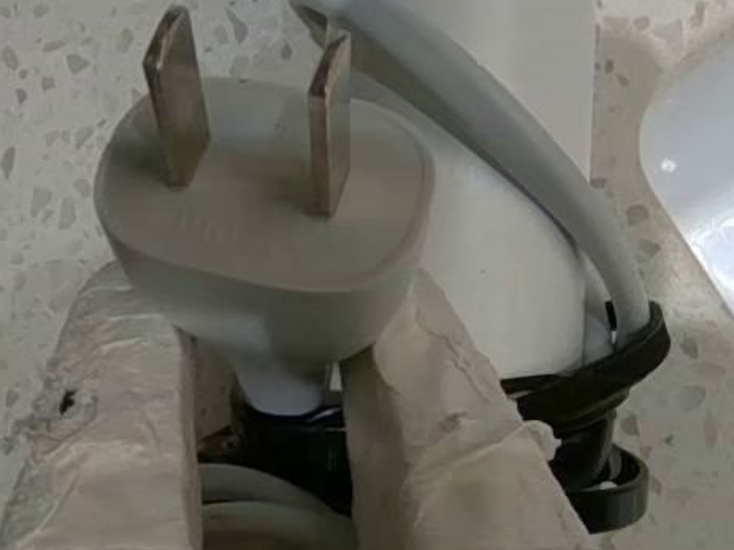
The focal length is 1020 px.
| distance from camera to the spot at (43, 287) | 19 cm. |
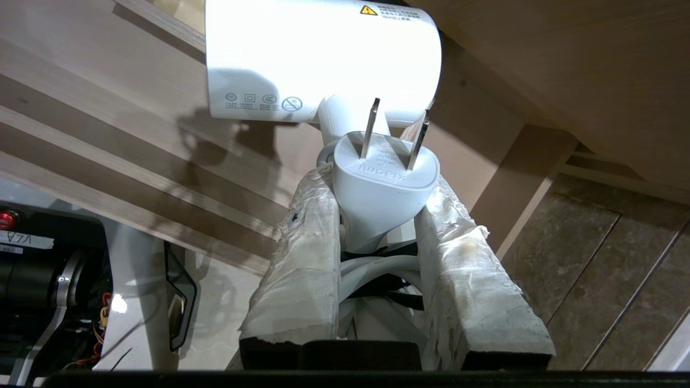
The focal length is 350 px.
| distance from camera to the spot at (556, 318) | 53 cm. |
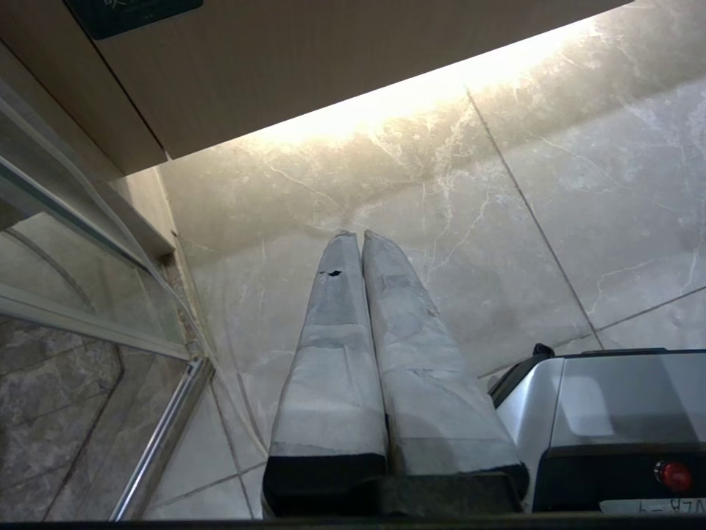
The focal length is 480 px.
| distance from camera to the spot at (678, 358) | 47 cm. |
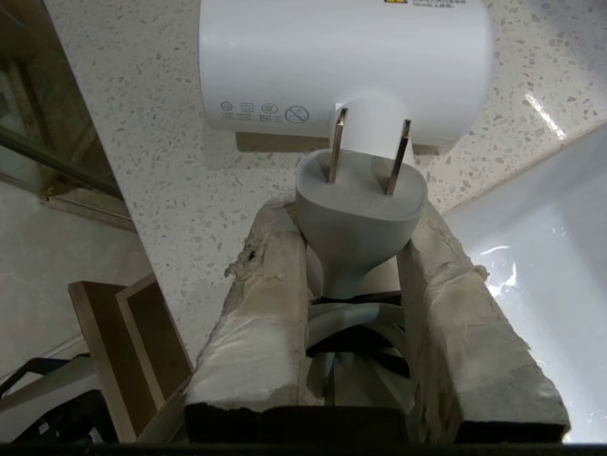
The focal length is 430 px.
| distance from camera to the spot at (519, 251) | 34 cm. |
